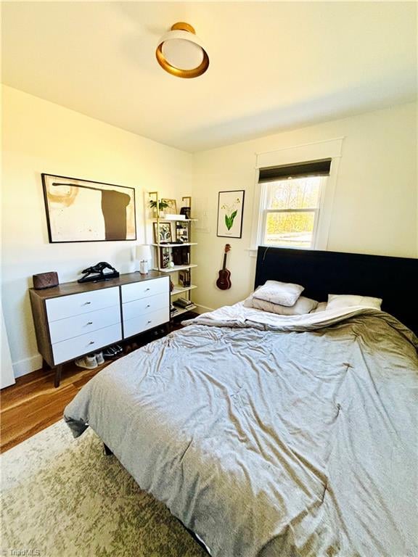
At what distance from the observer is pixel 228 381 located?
115cm

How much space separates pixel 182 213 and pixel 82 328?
205cm

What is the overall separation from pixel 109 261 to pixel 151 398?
193cm

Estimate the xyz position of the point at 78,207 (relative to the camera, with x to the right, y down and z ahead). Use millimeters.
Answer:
(-1327, -724, 2197)

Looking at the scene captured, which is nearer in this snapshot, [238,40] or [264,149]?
[238,40]

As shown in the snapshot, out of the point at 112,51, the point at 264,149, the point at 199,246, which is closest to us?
the point at 112,51

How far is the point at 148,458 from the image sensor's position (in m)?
0.88

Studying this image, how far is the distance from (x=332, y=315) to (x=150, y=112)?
2.47 meters

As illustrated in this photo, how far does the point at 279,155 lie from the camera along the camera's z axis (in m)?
2.51

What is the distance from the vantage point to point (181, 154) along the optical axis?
3.18 meters

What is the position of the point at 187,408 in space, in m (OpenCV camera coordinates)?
(-0.10, 0.58, 0.97)

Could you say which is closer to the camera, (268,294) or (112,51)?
(112,51)

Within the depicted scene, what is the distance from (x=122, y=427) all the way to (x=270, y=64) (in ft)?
7.42

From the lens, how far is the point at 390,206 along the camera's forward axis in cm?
200

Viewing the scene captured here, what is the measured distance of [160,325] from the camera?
2.77 metres

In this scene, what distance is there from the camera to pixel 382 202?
203 centimetres

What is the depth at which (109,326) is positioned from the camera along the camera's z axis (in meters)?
2.20

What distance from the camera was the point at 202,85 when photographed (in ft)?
5.33

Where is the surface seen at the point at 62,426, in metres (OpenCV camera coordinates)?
(-1.06, 1.08, 1.58)

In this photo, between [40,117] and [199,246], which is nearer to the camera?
[40,117]

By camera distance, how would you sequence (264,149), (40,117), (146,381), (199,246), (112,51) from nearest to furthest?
(146,381)
(112,51)
(40,117)
(264,149)
(199,246)

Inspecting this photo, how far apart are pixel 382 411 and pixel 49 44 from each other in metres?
2.67

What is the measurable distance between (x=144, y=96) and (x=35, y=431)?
2.69 m
